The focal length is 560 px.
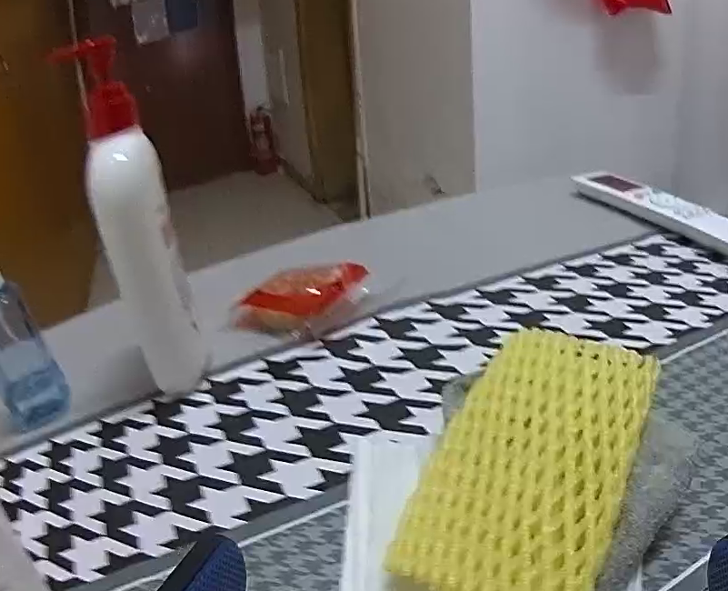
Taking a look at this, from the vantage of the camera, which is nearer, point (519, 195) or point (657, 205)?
point (657, 205)

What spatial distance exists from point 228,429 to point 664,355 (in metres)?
0.242

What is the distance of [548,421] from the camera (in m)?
0.186

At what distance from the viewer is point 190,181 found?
3.669 m

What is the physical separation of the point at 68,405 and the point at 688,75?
71.61 inches

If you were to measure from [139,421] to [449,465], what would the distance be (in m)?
0.194

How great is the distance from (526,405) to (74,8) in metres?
3.847

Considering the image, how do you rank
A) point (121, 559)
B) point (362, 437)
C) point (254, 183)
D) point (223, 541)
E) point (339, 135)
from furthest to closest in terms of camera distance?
point (254, 183) > point (339, 135) > point (362, 437) > point (121, 559) > point (223, 541)

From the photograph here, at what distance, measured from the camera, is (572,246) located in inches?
16.19

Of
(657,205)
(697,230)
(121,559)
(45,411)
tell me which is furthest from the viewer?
(657,205)

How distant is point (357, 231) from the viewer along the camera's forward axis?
0.486 m

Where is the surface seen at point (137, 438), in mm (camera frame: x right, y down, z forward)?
(-127, 73, 284)

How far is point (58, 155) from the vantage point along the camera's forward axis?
2.321 metres

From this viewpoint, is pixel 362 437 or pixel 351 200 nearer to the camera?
pixel 362 437

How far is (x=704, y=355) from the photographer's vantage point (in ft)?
0.897

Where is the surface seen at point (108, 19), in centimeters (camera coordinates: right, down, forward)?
(-170.2, -178.5, 301.8)

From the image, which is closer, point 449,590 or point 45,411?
point 449,590

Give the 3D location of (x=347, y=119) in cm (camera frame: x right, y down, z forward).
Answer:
(-10.7, -88.9, 274.8)

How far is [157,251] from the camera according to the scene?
27.9 cm

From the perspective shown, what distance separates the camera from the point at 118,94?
0.260m

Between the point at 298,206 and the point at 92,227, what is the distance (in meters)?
1.167

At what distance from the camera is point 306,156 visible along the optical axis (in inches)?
117.40

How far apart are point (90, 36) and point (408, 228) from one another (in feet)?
11.618
